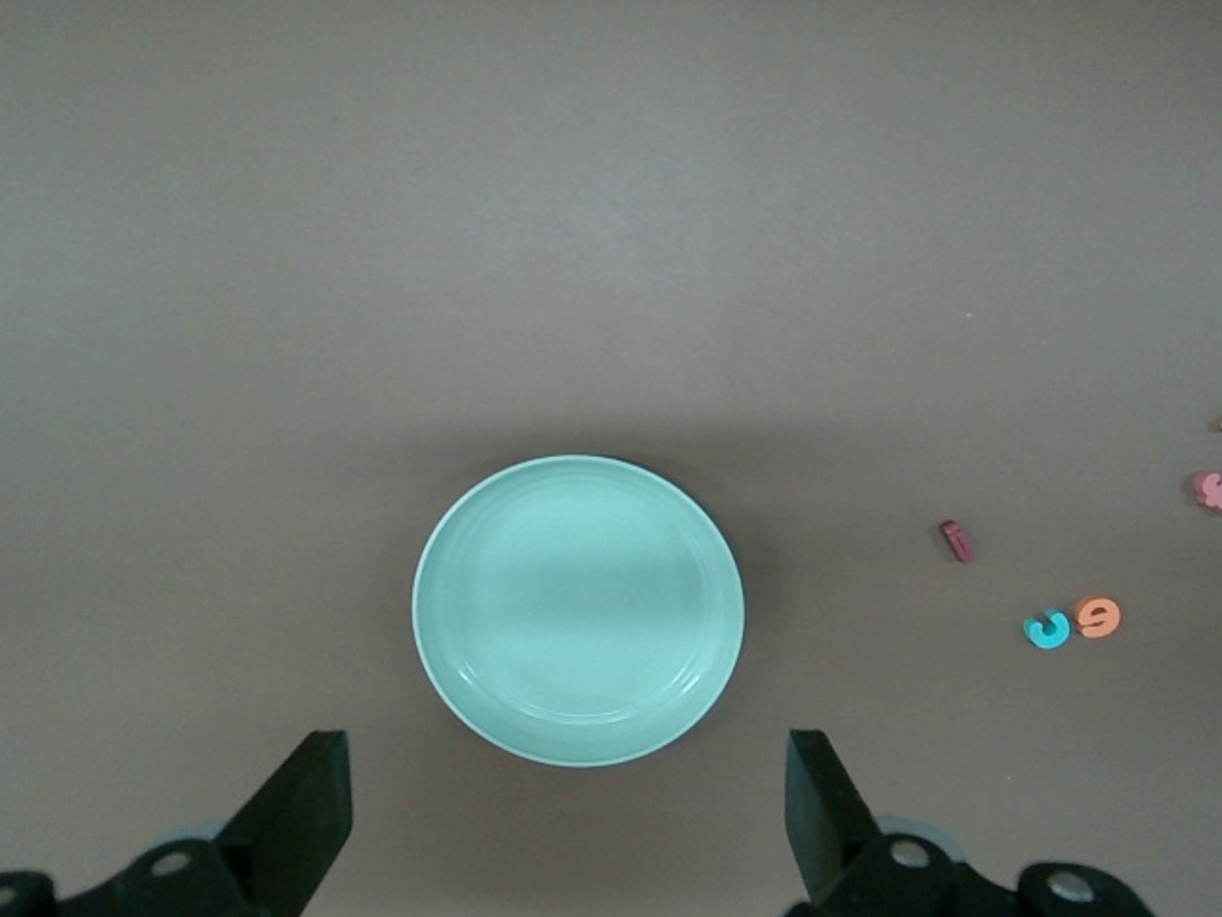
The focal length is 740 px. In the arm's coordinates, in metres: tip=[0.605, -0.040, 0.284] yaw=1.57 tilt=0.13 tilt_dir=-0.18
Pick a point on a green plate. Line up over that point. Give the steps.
Green plate: at (579, 593)
Spot straight below the gripper: (610, 470)
Error right in the image ≈ -0.021 m
Error up in the image ≈ -0.081 m
Image right, in the arm's axes = (cos(yaw), sin(yaw)) = (cos(1.57), sin(1.57)) = (0.001, 1.000)
Image up, in the arm's axes = (-sin(yaw), cos(yaw)) = (-1.000, 0.001)
Move = error right · image right + error up · image up = -0.021 · (0.001, 1.000) + (-0.081) · (-1.000, 0.001) = (0.081, -0.021) m
New position = tip + move = (0.605, -0.040) + (0.081, -0.021) = (0.686, -0.061) m
Distance to move = √(0.081² + (-0.021)²) = 0.084 m
Lined up before moving (within 0.02 m)? 0.084 ≥ 0.02, so no
